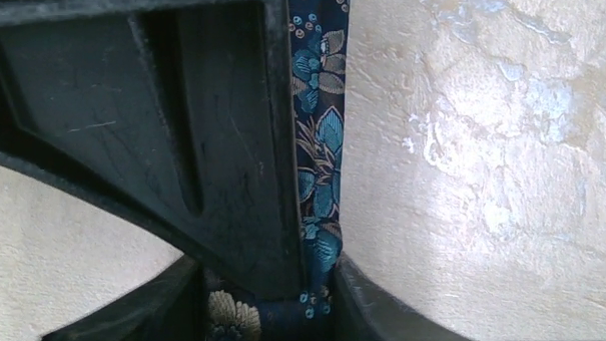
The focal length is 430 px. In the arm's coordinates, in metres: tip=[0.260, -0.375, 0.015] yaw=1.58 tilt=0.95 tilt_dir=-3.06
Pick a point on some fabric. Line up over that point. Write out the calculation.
Fabric: at (267, 335)
Spot straight below the gripper: (271, 251)
Gap right in the picture: about 0.003 m
Gap up in the picture: about -0.023 m
Picture right, in the arm's axes = (cos(yaw), sin(yaw)) = (cos(1.58), sin(1.58)) = (-0.009, 1.000)
Picture up, in the arm's axes = (-sin(yaw), cos(yaw)) = (-1.000, -0.009)
Move = gap right * picture right + gap up * picture up = 0.003 * (-0.009, 1.000) + (-0.023) * (-1.000, -0.009) = (0.023, 0.003) m
Goal = tip + move = (0.260, -0.375) + (0.023, 0.003) = (0.283, -0.372) m
Distance to move = sqrt(0.023^2 + 0.003^2) = 0.023 m
Lined up to begin with (within 0.02 m)? 0.023 >= 0.02, so no
